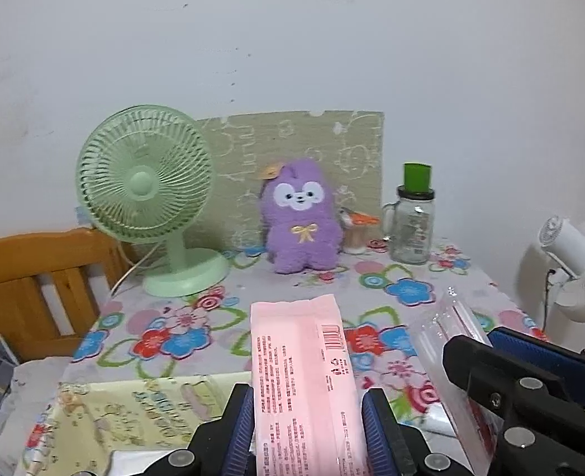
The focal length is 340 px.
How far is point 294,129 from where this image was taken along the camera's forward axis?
0.682 meters

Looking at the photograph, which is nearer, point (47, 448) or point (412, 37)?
point (47, 448)

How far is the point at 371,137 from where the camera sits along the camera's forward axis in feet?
2.290

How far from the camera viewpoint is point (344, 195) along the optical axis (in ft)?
2.419

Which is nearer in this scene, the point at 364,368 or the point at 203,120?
the point at 364,368

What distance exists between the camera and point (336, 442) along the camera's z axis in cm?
10.1

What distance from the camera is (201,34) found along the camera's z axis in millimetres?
592

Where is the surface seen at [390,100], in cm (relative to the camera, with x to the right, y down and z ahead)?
(20.1, -29.8, 67.1)

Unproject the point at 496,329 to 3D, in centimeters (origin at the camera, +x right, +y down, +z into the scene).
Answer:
(8.7, 3.5, 12.4)

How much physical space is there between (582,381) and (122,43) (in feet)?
2.679

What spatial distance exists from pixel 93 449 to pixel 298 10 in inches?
30.23

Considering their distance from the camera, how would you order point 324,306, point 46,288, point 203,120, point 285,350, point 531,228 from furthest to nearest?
point 531,228 > point 46,288 > point 203,120 > point 324,306 > point 285,350

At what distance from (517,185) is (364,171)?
0.421 meters

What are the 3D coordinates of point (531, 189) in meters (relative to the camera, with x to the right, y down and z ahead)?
(0.626, -0.160, 0.755)

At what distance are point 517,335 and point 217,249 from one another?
0.693 metres

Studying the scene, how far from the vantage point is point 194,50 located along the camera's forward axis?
0.603m

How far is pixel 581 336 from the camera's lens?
98.3cm

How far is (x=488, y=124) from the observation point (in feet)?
2.277

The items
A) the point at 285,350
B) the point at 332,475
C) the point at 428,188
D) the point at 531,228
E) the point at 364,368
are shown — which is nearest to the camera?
the point at 332,475

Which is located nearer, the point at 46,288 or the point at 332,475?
the point at 332,475

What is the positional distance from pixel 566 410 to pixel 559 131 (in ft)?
3.222

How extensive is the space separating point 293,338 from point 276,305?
0.077ft

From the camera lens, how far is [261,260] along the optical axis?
27.17 inches
